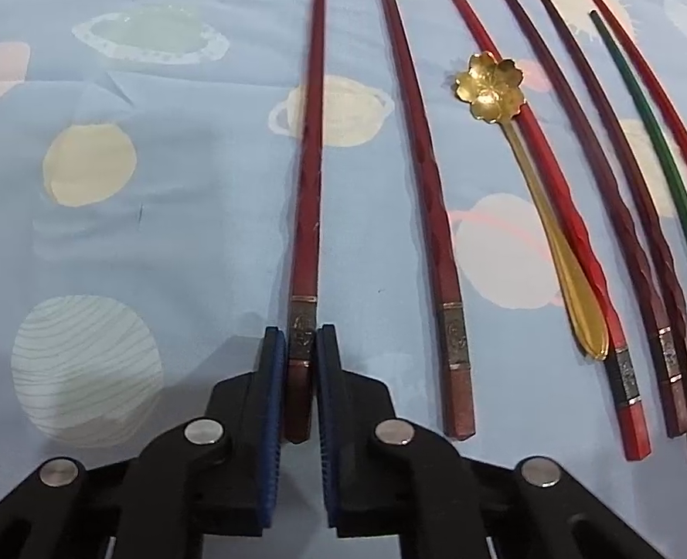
> Depth reading at the point at (465,66)?
around 17.6 centimetres
> Let me check the distance from the point at (493,29) to the point at (465,66).
around 3.3 centimetres
> i need the depth for the point at (493,29)
around 18.6 centimetres
> What's the camera depth reading for the point at (46,371)?
around 11.7 centimetres
> Compare the depth of the point at (253,96) and the point at (362,558). Which is farther?
the point at (253,96)
> Please report the distance between the lens and the point at (140,204).
around 13.8 centimetres
> Depth estimate for the point at (261,278), please.
around 13.6 centimetres
